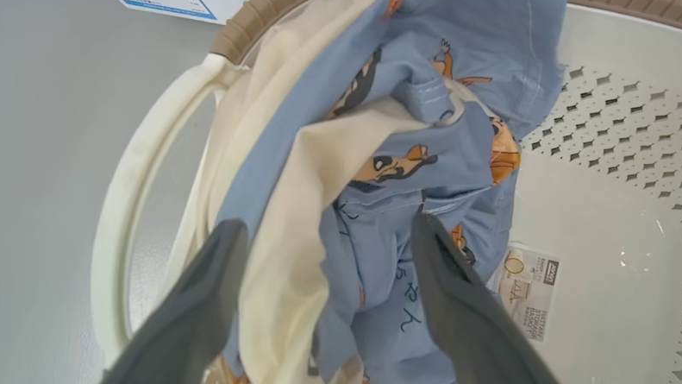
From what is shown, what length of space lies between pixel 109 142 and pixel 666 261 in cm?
37.3

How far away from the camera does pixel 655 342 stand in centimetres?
25.5

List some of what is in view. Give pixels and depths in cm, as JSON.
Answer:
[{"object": "clothes", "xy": [397, 141], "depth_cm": 13.5}]

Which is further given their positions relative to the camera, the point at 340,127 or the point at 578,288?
the point at 578,288

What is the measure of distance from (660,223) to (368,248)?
0.197 m

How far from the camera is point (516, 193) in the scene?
0.272m

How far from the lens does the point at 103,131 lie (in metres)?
0.296

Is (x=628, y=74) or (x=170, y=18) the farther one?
(x=170, y=18)

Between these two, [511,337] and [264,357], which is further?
[264,357]

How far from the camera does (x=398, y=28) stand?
137mm

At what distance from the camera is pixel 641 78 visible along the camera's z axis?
178mm

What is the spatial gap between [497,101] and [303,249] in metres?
0.131

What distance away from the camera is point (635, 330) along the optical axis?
0.850 feet

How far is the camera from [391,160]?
153 millimetres

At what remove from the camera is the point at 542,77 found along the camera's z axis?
0.606 ft

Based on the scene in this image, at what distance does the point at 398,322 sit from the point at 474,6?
5.83 inches

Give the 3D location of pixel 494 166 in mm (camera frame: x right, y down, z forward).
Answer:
(75, -12, 208)

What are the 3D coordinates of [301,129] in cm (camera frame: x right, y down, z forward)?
(-1.2, -1.8, 12.1)
